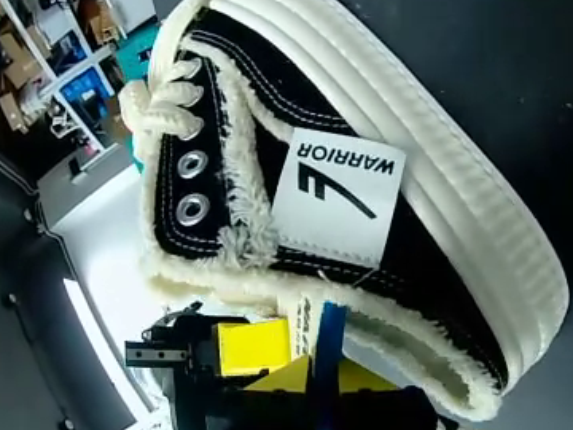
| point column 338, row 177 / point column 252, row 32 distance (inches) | 2.8 |
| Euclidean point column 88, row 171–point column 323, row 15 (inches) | 133.6 |
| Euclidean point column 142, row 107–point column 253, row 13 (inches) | 2.7 |
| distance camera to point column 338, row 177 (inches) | 3.8 |
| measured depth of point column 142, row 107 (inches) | 5.7 |
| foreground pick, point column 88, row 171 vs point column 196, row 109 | point column 196, row 109 |
